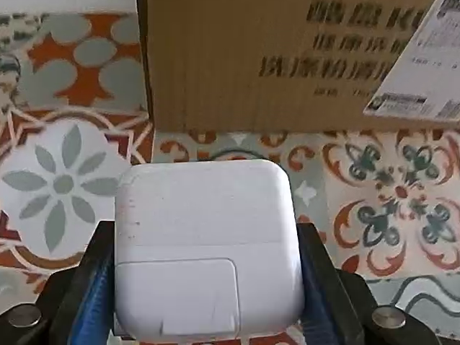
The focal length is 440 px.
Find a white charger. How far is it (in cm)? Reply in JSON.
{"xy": [208, 257], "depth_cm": 9.6}
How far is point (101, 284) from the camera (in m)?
0.089
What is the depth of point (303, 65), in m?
0.209
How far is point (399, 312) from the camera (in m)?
0.075
